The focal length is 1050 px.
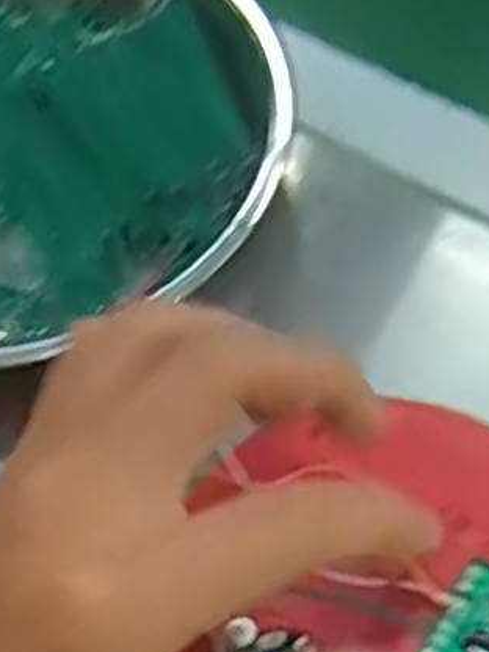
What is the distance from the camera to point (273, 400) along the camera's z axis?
23.2cm

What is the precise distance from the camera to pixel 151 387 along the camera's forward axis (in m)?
0.23

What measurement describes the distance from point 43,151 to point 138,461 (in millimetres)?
180

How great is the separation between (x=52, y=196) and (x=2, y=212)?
0.02m

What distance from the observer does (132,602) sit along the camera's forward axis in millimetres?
204

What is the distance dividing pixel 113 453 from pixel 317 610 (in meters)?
0.09

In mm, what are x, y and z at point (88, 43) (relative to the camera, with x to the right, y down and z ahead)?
(-58, -105, 391)

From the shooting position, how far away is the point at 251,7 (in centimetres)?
35.8

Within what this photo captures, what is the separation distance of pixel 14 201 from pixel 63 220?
21mm

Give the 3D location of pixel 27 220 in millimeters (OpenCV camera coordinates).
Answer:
(-75, -36, 362)

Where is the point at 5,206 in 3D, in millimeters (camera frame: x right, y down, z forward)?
(-83, -41, 364)

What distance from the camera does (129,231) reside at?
350 mm

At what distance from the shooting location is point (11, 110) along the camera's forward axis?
1.227 ft

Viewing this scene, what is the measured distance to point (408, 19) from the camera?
2.051ft

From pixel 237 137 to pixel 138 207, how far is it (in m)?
0.04

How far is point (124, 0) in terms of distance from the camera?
0.40m

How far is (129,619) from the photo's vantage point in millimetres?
204
